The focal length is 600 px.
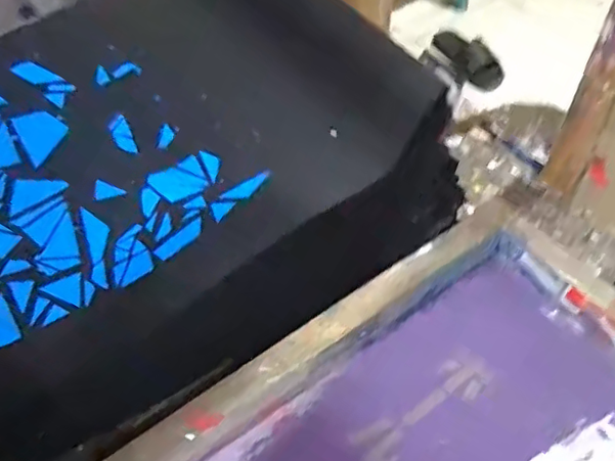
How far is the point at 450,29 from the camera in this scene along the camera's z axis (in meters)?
1.866

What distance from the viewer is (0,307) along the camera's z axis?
441 mm

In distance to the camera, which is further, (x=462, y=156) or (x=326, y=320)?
(x=462, y=156)

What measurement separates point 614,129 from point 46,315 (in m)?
0.606

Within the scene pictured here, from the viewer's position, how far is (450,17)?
189.8 centimetres

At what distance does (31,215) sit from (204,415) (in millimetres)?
218

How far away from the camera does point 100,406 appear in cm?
49.3

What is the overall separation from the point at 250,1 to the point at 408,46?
126.6cm

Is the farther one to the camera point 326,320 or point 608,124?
point 608,124

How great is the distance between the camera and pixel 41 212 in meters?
0.520

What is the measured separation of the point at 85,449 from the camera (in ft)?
1.628

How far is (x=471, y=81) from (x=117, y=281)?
57.82 inches

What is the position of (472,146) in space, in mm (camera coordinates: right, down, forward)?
(197, -95, 727)

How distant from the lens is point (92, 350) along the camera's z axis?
47.4 cm

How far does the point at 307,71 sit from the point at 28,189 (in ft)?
0.842

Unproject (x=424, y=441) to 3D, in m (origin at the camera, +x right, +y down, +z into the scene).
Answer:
(0.103, 0.186, 0.500)

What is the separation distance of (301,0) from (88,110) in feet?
0.702

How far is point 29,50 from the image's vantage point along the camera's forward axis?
0.656 meters

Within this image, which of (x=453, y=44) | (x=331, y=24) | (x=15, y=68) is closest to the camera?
(x=331, y=24)

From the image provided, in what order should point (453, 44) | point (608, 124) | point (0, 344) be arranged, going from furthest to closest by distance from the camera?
point (453, 44)
point (608, 124)
point (0, 344)

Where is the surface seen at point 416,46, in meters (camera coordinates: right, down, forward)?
(0.312, -0.503, 1.772)

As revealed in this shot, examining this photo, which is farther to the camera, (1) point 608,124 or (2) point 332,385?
(1) point 608,124

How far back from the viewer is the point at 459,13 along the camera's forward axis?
6.245 feet
